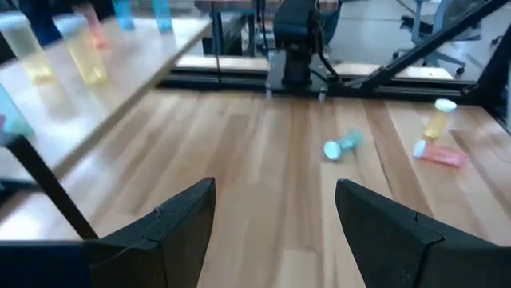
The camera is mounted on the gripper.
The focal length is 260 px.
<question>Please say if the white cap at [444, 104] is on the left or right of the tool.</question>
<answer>Right, as far as I can tell.</answer>
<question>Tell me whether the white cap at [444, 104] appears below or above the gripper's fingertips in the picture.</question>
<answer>In the picture, the white cap at [444, 104] is above the gripper's fingertips.</answer>
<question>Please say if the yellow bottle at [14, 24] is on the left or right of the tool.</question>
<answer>Left, as far as I can tell.</answer>
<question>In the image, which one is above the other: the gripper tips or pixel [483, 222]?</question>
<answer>In the image, the gripper tips are above pixel [483, 222].</answer>
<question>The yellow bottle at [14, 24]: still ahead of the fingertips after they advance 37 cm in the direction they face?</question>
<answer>No.</answer>
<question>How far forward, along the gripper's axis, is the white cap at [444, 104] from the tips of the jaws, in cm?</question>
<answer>28.6 cm along the approach axis.</answer>
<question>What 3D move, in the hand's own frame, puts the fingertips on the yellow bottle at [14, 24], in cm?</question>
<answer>Move 23.9 cm to the left, 8.0 cm up and 16.9 cm forward.</answer>
